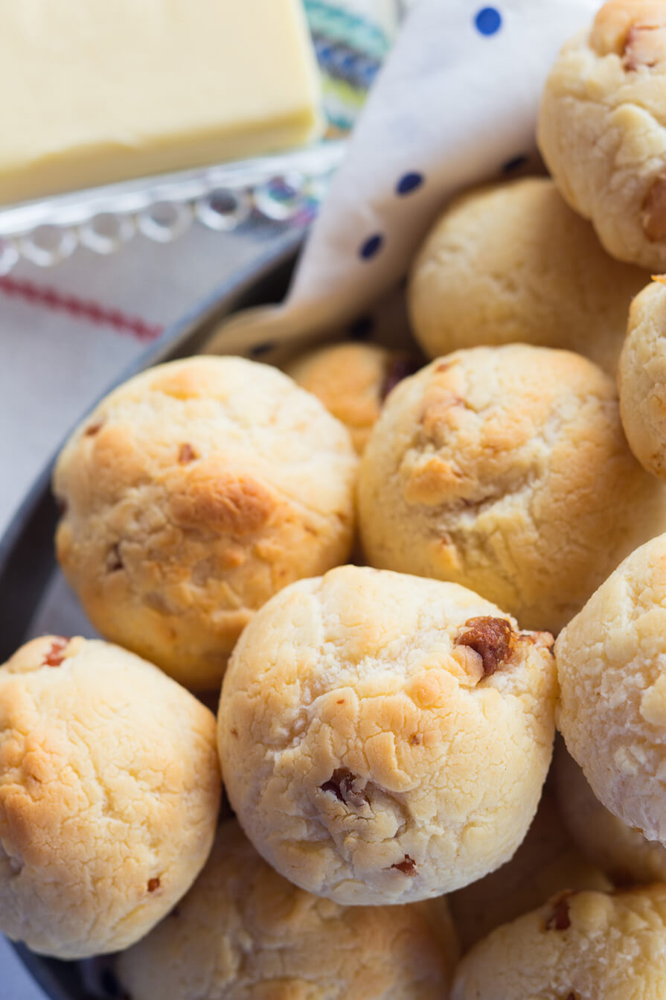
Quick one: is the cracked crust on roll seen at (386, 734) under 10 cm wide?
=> Yep
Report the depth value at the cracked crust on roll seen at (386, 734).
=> It's roughly 19.9 cm from the lens.
